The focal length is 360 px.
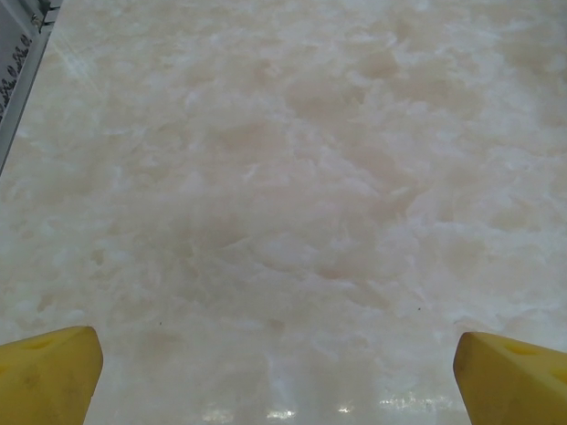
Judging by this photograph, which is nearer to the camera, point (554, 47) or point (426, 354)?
point (426, 354)

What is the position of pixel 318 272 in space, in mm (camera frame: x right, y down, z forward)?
(25, 42, 256)

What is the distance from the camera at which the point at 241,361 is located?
233 mm

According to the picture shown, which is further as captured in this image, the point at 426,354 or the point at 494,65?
the point at 494,65

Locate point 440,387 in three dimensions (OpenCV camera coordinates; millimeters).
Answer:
(95, 106, 217)

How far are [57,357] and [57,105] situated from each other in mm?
362

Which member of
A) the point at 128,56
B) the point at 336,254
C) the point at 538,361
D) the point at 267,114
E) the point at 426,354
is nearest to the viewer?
the point at 538,361

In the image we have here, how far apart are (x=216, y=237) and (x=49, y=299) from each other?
0.134 m

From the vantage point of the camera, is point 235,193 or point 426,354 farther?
point 235,193

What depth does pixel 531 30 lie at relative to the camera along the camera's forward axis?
34.6 centimetres

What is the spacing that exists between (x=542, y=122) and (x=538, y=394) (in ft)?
0.992

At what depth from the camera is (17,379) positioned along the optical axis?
2.48 inches

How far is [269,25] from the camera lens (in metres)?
0.382

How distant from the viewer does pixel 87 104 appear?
1.153 feet

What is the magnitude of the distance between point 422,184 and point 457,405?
153mm

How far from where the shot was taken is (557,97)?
0.308m

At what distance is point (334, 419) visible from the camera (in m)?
0.213

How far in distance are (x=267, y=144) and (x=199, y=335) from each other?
0.164 meters

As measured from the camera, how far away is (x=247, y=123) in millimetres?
323

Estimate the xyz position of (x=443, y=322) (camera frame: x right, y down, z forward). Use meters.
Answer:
(0.104, 0.072, 0.234)

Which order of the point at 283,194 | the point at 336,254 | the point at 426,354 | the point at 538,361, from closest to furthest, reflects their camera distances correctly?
the point at 538,361 < the point at 426,354 < the point at 336,254 < the point at 283,194

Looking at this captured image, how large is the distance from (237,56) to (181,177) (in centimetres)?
14.9

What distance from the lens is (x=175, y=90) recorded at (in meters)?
0.349
